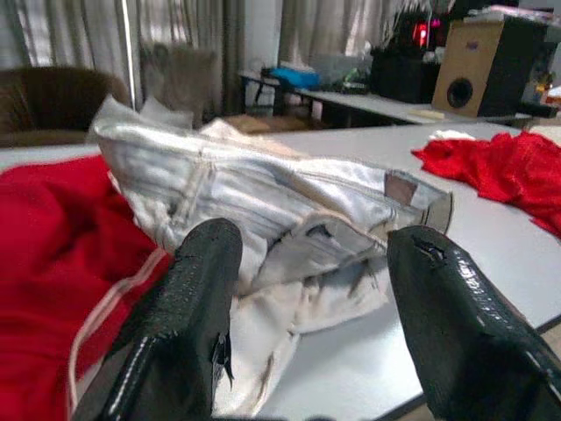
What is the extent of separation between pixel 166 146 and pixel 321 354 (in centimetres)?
20.1

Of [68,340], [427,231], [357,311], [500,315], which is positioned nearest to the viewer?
[500,315]

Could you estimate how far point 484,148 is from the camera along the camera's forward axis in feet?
2.31

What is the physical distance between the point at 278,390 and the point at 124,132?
225 millimetres

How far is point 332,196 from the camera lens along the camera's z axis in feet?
0.96

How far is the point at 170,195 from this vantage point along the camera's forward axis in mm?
264

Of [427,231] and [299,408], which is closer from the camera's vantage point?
[427,231]

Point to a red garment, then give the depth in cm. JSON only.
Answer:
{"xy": [45, 227], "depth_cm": 29.1}

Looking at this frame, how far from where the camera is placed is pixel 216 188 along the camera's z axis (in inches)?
10.12

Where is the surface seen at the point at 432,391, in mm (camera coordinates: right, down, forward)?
(31, 37, 74)

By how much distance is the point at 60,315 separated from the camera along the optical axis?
0.24 metres

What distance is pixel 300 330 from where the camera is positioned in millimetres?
295

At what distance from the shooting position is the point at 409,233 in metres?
0.09

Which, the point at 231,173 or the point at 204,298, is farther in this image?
the point at 231,173

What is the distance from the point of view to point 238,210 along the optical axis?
10.16 inches

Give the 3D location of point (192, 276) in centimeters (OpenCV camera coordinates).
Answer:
(-1.8, 1.3, 7.0)

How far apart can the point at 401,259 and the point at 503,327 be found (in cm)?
3.2

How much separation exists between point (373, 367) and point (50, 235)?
27.7 cm
